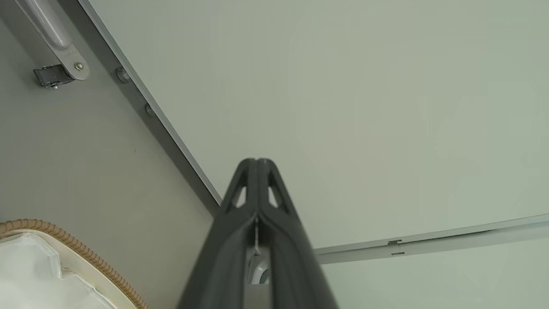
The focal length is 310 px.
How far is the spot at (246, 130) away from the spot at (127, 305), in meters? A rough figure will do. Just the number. 0.42
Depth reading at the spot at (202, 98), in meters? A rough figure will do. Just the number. 0.66
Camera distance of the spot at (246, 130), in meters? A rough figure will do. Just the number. 0.70
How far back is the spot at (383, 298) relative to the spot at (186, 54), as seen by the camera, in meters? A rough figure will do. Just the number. 0.44
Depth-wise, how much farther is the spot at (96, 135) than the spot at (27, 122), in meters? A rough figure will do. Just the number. 0.13
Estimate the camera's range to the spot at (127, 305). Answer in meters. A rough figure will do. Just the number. 0.42
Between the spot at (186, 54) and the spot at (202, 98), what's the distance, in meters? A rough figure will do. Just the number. 0.10
